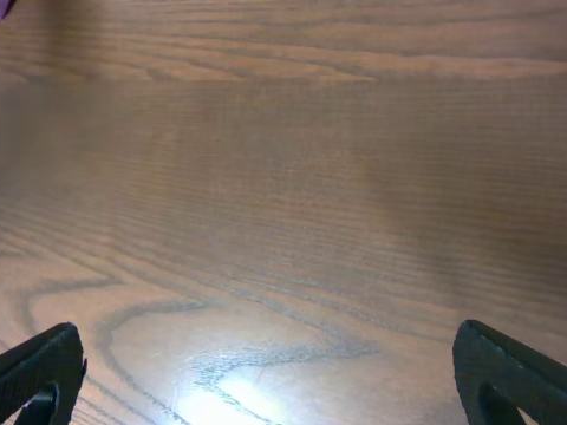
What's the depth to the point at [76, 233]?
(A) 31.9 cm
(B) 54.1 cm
(A) 31.9 cm
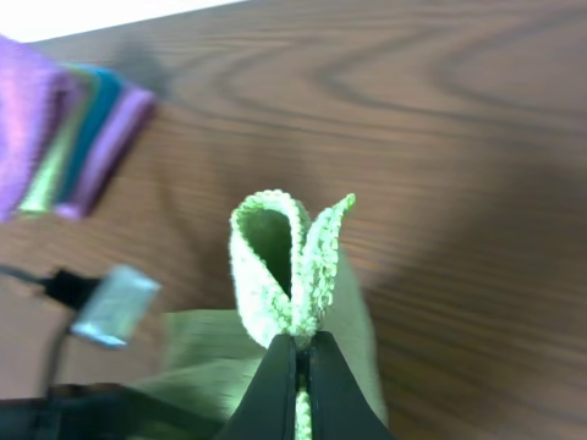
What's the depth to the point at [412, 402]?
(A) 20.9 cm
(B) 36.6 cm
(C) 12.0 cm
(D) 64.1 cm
(A) 20.9 cm
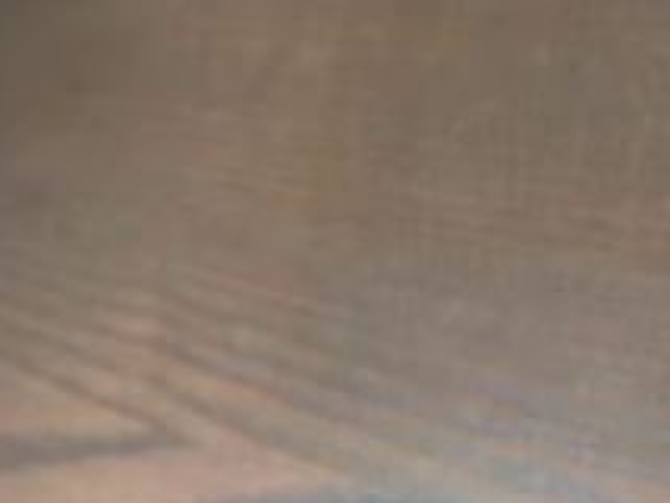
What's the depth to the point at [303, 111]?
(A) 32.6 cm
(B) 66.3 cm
(A) 32.6 cm
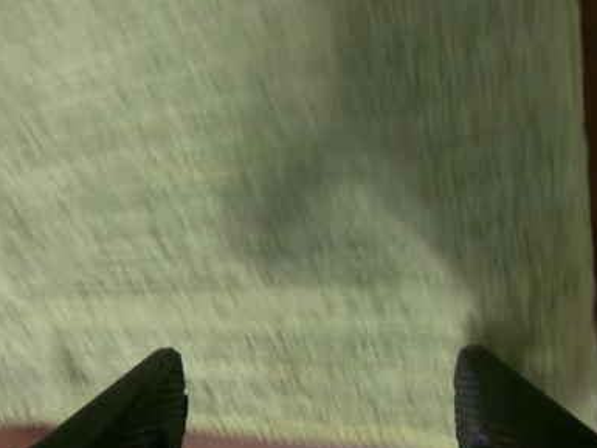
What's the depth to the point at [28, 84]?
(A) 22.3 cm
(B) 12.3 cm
(B) 12.3 cm
